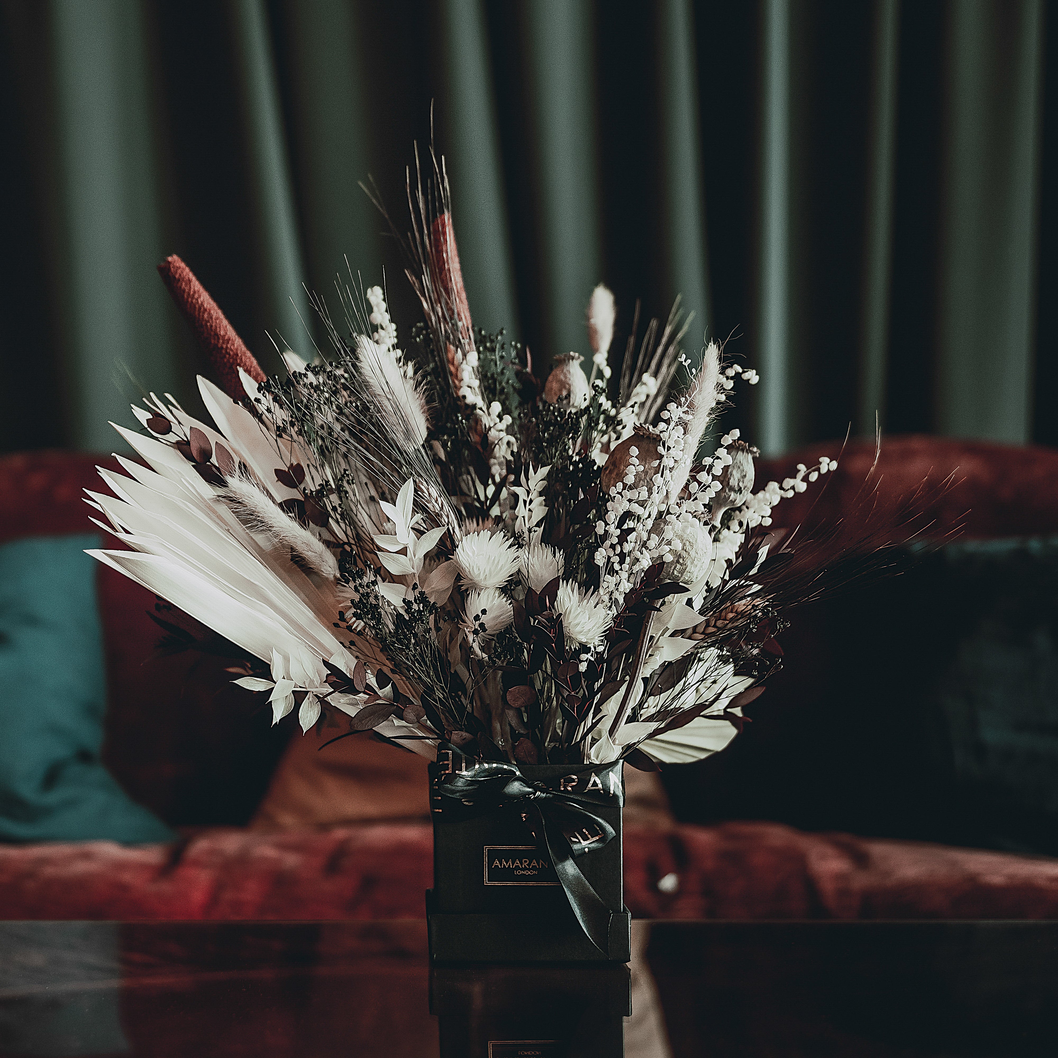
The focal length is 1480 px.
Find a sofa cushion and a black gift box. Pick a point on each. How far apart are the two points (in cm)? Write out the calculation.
Sofa cushion: pixel (343, 783), depth ≈ 157.4 cm
Black gift box: pixel (518, 878), depth ≈ 89.7 cm
Difference in the image plane ≈ 20.0 cm
Depth difference = 157.4 - 89.7 = 67.7 cm
Straight-line distance = sqrt(difference in the image plane^2 + depth difference^2) = sqrt(20.0^2 + 67.7^2) = 70.6 cm
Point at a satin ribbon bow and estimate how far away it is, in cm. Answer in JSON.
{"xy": [549, 824], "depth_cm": 87.3}
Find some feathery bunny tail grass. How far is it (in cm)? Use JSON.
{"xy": [699, 412], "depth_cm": 87.9}
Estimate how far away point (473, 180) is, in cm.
197.8
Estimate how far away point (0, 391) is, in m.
2.12
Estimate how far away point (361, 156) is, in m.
2.06
